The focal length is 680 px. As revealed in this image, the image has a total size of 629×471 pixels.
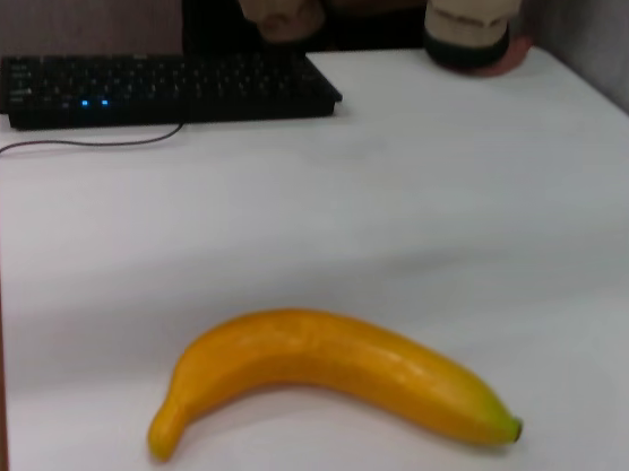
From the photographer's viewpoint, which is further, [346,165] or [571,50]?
[571,50]

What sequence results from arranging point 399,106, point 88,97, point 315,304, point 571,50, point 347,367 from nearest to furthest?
point 347,367, point 315,304, point 88,97, point 399,106, point 571,50

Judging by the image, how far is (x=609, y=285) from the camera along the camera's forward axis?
19.21 inches

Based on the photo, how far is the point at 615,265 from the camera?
0.51m

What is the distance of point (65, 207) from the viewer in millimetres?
481

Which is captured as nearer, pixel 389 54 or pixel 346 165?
pixel 346 165

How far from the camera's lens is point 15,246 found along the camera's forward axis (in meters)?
0.45

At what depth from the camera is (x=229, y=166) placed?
54.0 cm

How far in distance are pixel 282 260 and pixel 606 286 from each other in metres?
0.23

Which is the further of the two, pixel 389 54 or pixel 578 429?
pixel 389 54

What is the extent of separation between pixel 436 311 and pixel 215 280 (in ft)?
0.47

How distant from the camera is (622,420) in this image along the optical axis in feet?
1.31

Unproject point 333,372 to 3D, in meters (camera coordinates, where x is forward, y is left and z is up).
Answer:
(0.372, -0.010, -0.074)

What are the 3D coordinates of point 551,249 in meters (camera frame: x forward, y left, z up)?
(0.511, -0.178, -0.010)

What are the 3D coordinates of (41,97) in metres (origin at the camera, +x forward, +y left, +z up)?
(0.551, 0.215, 0.109)

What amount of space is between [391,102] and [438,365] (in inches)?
13.68

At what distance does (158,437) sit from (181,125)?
0.30 meters

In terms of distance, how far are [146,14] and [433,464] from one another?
1243 mm

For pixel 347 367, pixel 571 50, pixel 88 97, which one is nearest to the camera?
pixel 347 367

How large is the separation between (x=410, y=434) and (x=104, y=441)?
0.16 metres

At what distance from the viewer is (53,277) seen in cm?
42.9

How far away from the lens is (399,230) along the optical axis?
505 millimetres

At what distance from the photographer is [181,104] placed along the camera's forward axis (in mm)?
571
